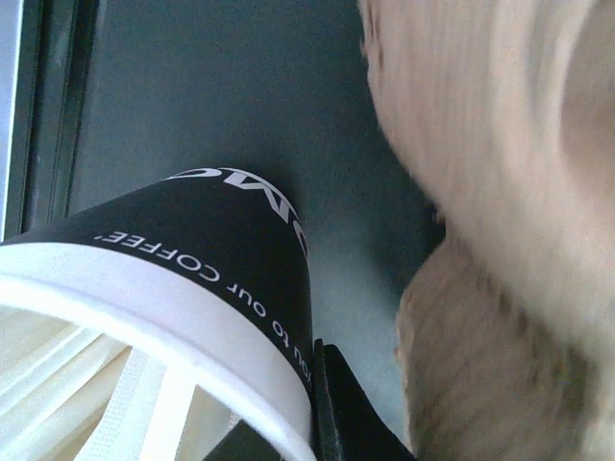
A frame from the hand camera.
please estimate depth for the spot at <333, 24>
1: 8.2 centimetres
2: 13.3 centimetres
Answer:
2
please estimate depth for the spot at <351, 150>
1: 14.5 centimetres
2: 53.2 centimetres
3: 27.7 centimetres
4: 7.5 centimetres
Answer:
1
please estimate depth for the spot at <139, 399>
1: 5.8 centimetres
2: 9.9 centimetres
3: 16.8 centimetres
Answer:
2
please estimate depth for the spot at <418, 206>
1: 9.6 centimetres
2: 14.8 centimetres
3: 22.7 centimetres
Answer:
2
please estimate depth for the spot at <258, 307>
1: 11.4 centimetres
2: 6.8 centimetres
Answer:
2
